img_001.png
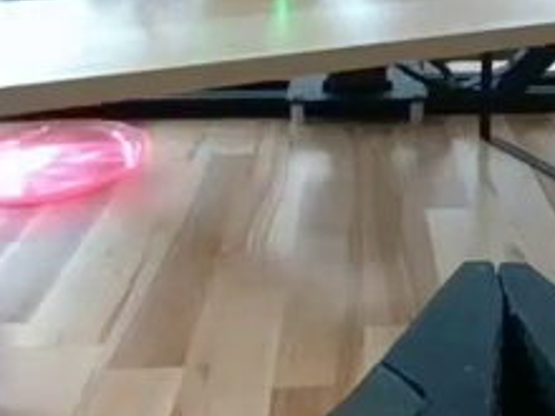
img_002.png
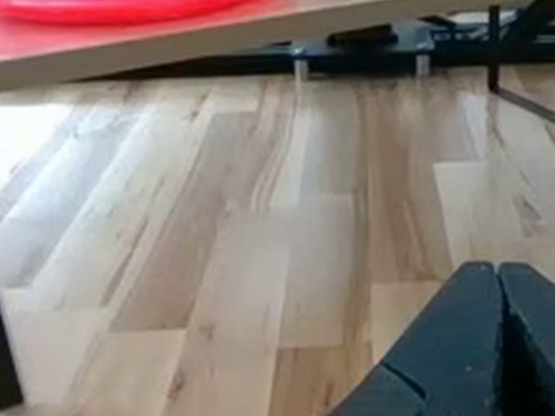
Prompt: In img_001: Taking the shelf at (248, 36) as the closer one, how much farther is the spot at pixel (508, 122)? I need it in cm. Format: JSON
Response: {"result_cm": 30.4}

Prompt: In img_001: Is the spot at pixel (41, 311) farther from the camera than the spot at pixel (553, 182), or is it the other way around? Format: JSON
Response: {"result": "spot at pixel (553, 182)"}

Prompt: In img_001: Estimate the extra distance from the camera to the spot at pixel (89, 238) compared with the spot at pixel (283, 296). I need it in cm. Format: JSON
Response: {"result_cm": 8.7}

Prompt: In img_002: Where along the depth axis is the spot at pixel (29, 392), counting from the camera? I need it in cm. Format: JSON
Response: {"result_cm": 38.6}

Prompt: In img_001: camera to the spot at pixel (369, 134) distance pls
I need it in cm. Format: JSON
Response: {"result_cm": 70.1}

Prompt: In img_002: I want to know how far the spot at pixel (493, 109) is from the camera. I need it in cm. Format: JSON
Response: {"result_cm": 62.1}

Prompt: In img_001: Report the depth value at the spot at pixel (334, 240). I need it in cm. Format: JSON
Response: {"result_cm": 53.0}

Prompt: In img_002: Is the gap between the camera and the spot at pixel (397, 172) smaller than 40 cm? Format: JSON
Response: {"result": false}

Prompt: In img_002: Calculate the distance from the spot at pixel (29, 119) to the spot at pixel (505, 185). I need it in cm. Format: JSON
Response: {"result_cm": 38.6}

